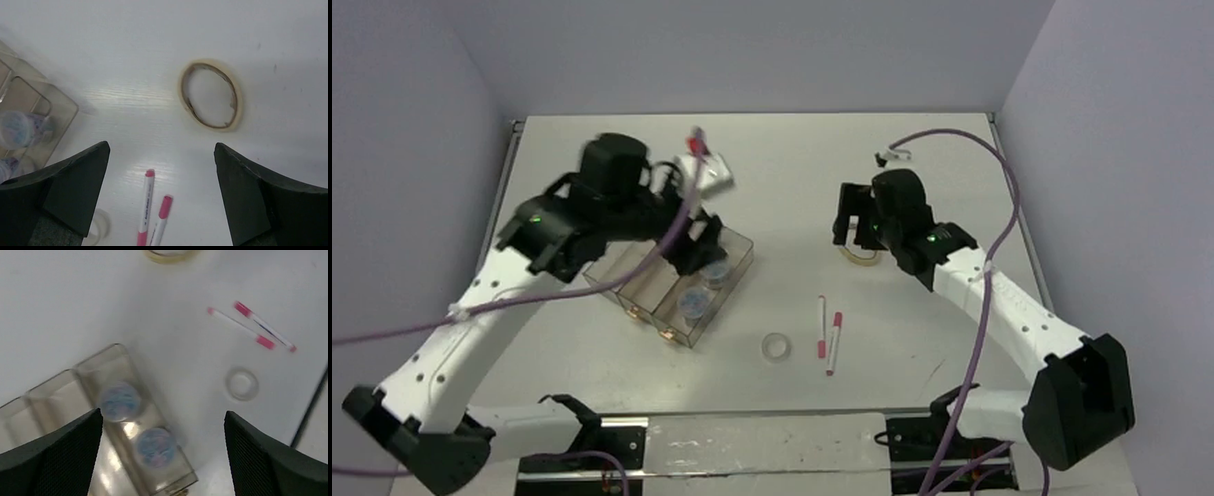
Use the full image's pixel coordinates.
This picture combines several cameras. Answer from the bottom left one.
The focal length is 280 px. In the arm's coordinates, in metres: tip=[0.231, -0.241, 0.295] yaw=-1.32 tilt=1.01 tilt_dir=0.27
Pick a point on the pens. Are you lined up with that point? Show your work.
Pens: pixel (241, 328)
Where the gripper would land if it went straight down: (175, 417)
Gap right in the image ≈ 0.107 m
Gap up in the image ≈ 0.146 m
Image right, in the arm's axes = (cos(yaw), sin(yaw)) = (cos(-1.32), sin(-1.32)) = (0.248, -0.969)
Image up, in the arm's axes = (-sin(yaw), cos(yaw)) = (0.969, 0.248)
Move = gap right * image right + gap up * image up = 0.107 * (0.248, -0.969) + 0.146 * (0.969, 0.248) = (0.168, -0.067) m
Goal = tip + move = (0.231, -0.241) + (0.168, -0.067) = (0.399, -0.308) m
Length of the move = sqrt(0.168^2 + (-0.067)^2) = 0.181 m
Lined up (within 0.02 m)? 0.181 >= 0.02, so no
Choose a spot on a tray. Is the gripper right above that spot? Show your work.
Tray: pixel (50, 398)
Where the gripper would land if it went straight down: (175, 417)
Gap right in the image ≈ -0.200 m
Gap up in the image ≈ 0.028 m
Image right, in the arm's axes = (cos(yaw), sin(yaw)) = (cos(-1.32), sin(-1.32)) = (0.248, -0.969)
Image up, in the arm's axes = (-sin(yaw), cos(yaw)) = (0.969, 0.248)
Move = gap right * image right + gap up * image up = -0.200 * (0.248, -0.969) + 0.028 * (0.969, 0.248) = (-0.022, 0.201) m
Goal = tip + move = (0.231, -0.241) + (-0.022, 0.201) = (0.209, -0.040) m
Length of the move = sqrt((-0.022)^2 + 0.201^2) = 0.202 m
Lined up (within 0.02 m)? 0.202 >= 0.02, so no
